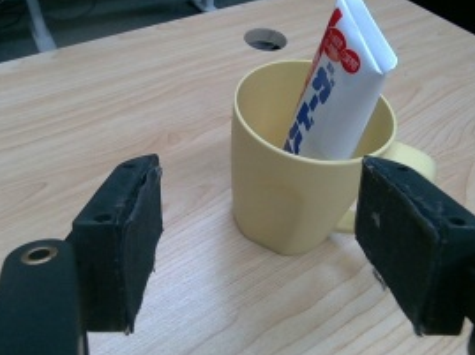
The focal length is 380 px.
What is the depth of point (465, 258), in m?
0.069
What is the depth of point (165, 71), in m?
0.387
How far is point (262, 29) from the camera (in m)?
0.457
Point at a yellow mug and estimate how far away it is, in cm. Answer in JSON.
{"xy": [294, 191], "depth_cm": 19.7}
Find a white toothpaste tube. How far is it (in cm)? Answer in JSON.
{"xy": [354, 64], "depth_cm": 14.7}
